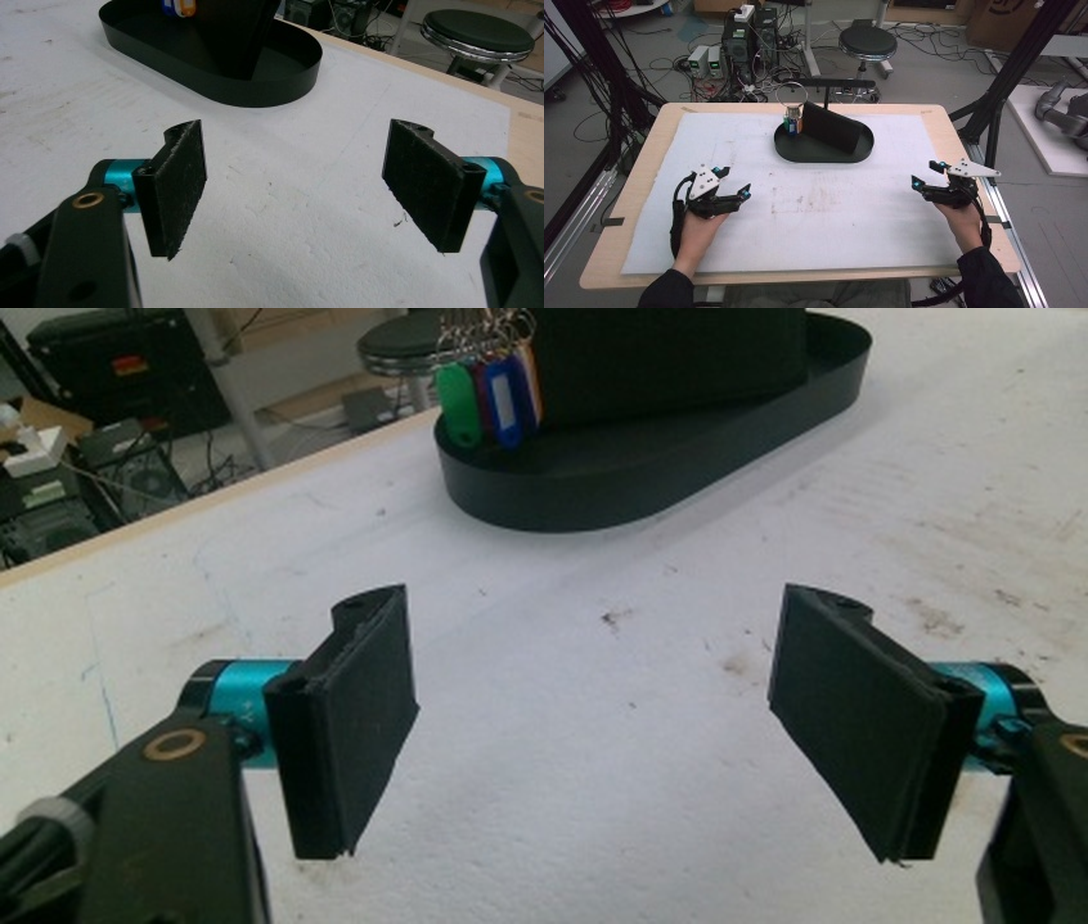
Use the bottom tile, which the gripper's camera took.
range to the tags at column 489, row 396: 12.0 inches
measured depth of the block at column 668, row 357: 13.0 inches
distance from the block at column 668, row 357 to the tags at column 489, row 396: 4.4 inches
